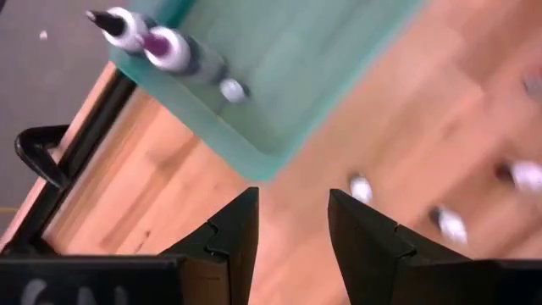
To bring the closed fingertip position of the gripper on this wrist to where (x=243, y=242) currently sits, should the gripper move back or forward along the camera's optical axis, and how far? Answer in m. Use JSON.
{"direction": "back", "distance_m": 0.037}

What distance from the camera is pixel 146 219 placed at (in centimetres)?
33.5

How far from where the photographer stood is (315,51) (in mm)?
271

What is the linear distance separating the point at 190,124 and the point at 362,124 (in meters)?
0.17

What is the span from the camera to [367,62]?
0.866 feet

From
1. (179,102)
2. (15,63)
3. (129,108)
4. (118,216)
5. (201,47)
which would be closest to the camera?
(201,47)

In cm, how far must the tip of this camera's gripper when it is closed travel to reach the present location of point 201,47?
17.8

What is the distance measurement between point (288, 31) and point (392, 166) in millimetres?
170

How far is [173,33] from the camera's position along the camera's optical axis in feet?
0.64

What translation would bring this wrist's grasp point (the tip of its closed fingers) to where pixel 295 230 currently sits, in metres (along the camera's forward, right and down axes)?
(0.193, 0.014, 0.063)

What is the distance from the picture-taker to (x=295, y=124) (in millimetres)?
285

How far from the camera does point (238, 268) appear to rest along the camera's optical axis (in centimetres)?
6.7

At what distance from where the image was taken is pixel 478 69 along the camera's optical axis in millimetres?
248

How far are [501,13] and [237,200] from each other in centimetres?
29.4

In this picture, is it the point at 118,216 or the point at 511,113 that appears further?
the point at 118,216

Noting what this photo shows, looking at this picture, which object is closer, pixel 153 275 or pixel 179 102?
pixel 153 275

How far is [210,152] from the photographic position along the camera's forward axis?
306 mm

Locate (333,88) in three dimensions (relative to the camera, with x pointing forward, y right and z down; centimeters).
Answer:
(27.3, 6.0, -6.6)

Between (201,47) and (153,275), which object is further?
(201,47)

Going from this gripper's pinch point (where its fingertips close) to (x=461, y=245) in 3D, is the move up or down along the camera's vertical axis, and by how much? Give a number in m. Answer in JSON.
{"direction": "down", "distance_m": 0.071}

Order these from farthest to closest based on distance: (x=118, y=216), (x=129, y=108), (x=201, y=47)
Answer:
(x=118, y=216) → (x=129, y=108) → (x=201, y=47)

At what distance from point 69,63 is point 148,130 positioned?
1214 millimetres

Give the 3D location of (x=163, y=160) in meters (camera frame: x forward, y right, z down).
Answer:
(0.317, -0.127, 0.006)

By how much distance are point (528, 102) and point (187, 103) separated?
32.3 cm

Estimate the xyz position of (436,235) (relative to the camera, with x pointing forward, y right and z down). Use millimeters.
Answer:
(275, 166, 81)

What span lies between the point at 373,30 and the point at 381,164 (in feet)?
0.42

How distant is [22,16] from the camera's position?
119.3 centimetres
